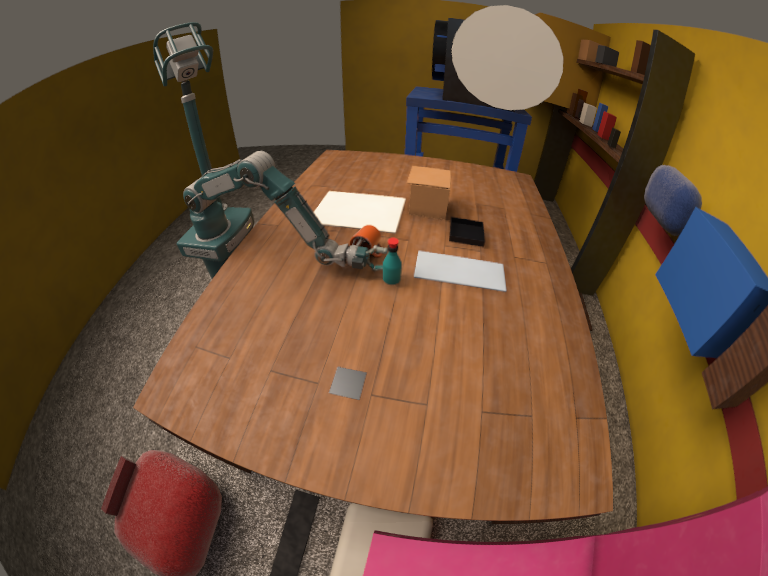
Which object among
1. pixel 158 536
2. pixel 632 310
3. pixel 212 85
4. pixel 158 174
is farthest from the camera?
pixel 212 85

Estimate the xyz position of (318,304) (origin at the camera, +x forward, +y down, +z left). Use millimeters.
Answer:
(910, 51, 203)

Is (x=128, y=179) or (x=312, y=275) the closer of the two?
(x=312, y=275)

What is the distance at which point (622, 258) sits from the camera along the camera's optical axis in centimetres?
167.6

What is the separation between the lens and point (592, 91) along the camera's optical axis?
72.73 inches

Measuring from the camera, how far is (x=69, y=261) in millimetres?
1471

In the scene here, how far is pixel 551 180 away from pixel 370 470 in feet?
11.00

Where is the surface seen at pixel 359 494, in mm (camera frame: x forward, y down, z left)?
(538, 446, 53)

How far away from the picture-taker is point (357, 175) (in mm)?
1534

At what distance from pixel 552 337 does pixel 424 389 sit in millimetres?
447

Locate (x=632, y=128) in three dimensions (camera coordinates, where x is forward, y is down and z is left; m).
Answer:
(1.094, -0.898, -1.399)

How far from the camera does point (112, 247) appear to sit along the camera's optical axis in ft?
6.35

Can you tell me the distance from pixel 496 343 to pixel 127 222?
3.15 metres

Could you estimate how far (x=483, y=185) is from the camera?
149.2 cm

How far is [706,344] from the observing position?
0.59m

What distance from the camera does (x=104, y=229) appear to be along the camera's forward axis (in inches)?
71.11

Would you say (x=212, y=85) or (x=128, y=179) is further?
(x=212, y=85)

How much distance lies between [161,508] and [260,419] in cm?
83.2

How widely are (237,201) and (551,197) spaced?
11.617ft

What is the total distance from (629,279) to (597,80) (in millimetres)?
1857

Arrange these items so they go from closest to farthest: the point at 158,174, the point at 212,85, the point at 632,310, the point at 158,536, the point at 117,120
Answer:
the point at 158,536
the point at 632,310
the point at 117,120
the point at 158,174
the point at 212,85

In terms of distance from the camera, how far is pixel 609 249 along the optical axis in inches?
65.67

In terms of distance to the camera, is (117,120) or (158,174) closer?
(117,120)
